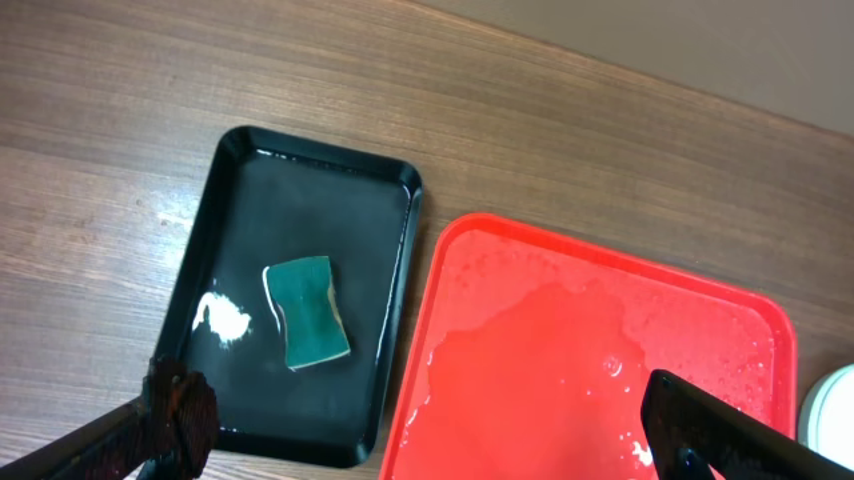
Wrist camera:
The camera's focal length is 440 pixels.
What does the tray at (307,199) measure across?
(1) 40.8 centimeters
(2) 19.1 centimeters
(2)
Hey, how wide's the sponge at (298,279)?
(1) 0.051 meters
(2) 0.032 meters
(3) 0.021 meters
(1)
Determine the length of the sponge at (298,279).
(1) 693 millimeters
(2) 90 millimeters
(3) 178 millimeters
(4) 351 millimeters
(2)
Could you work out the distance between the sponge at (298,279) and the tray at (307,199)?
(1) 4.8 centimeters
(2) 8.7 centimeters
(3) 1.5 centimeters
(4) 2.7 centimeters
(2)
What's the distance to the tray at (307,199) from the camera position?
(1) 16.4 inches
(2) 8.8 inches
(1)
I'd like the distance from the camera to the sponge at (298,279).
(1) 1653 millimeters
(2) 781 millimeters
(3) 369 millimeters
(3)
